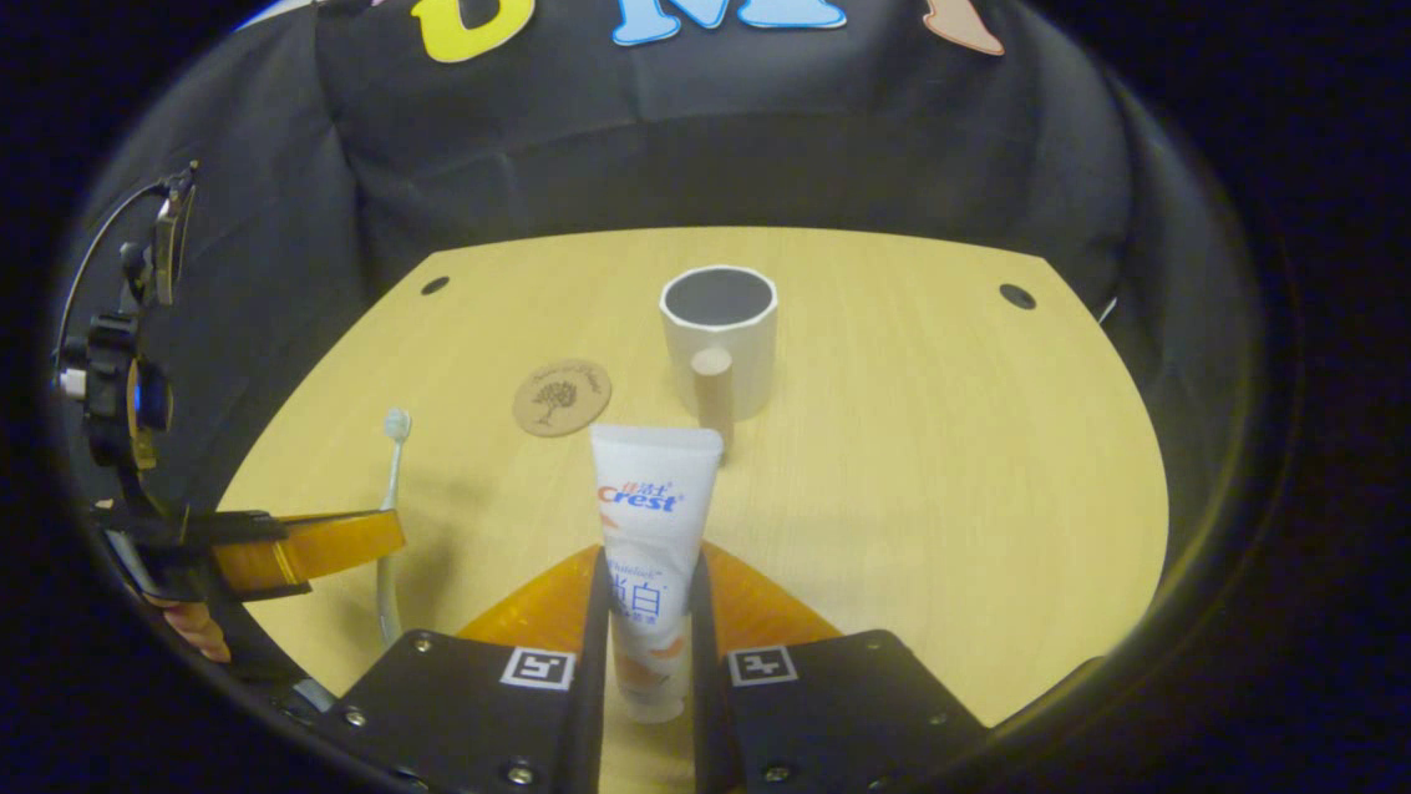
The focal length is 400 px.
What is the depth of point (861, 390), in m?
0.299
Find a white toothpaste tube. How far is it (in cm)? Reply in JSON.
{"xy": [655, 464], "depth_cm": 11.3}
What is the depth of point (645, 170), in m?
0.569
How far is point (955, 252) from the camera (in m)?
0.434
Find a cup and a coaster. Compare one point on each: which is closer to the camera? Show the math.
Cup: at (716, 299), depth ≈ 30.6 cm
Coaster: at (562, 395), depth ≈ 34.7 cm
Depths: 30.6 < 34.7
Answer: cup
